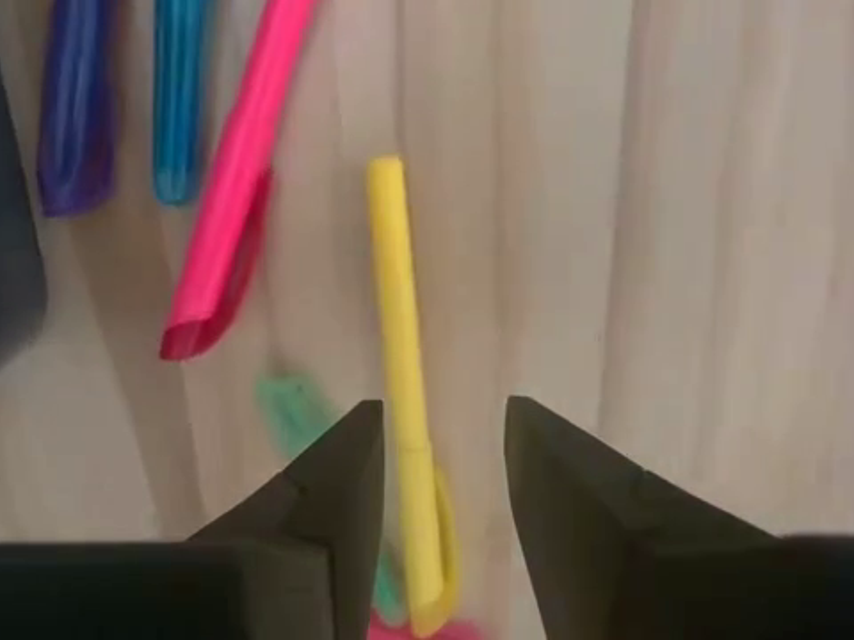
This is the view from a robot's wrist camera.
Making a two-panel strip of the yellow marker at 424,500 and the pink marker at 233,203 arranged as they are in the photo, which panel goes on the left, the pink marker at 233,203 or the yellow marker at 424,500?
The pink marker.

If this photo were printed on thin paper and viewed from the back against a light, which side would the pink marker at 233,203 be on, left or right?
Right.

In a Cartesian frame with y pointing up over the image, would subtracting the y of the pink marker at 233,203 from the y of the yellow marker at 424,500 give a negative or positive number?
Negative.

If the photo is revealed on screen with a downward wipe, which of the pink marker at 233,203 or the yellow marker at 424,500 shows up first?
The pink marker.

